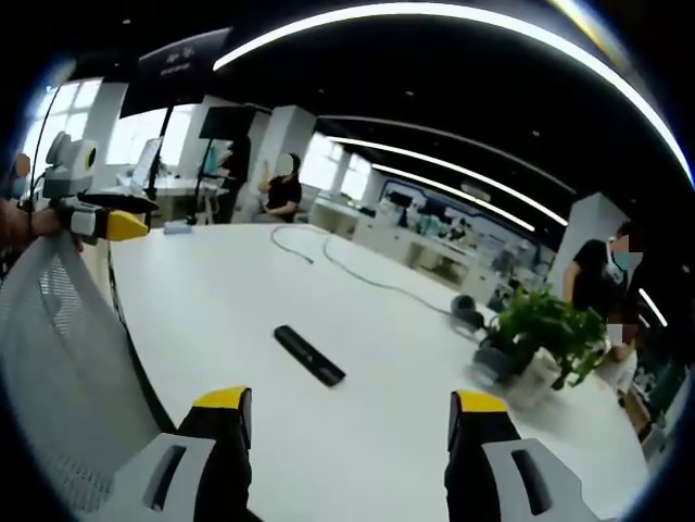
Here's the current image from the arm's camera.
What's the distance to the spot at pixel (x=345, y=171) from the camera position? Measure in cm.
532 centimetres
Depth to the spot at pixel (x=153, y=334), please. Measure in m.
0.27 metres
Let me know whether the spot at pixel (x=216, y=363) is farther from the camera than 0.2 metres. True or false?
True
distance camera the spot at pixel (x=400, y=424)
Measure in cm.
29 centimetres
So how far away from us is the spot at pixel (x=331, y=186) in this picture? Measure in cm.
520 centimetres
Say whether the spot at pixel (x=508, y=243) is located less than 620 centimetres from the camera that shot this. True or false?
True
